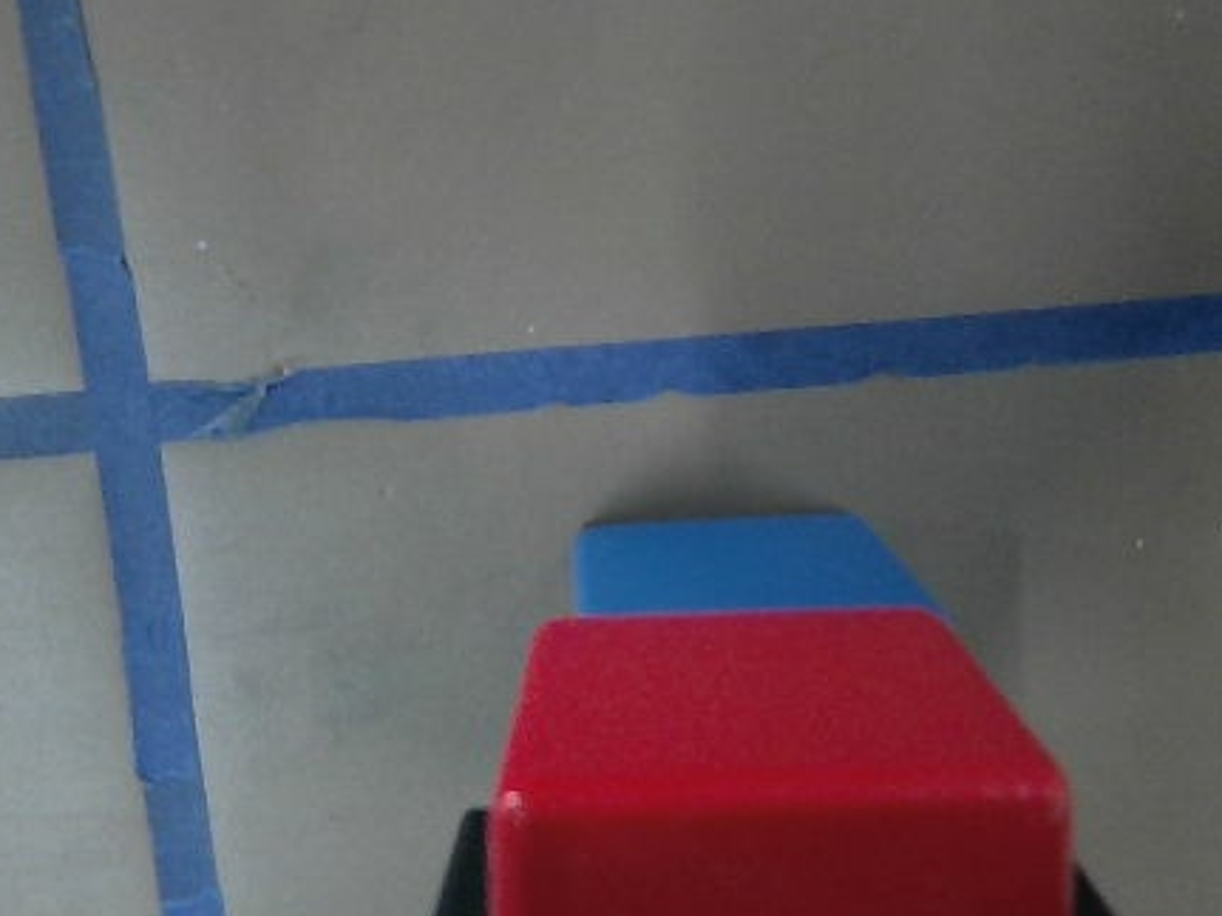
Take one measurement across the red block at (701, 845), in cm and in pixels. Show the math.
Physical size: about 5.2 cm
Opposite edges: (491, 845), (1070, 845)
Apparent size = 1070 - 491 = 579 px
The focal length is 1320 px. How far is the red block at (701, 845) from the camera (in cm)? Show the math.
Depth = focal length * physical size / apparent size = 1320 * 5.2 / 579 = 11.9 cm
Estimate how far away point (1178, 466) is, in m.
0.222
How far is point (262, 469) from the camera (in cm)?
20.9
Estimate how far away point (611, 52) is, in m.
0.201
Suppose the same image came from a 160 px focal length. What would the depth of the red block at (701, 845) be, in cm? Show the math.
Depth = focal length * physical size / apparent size = 160 * 5.2 / 579 = 1.4 cm
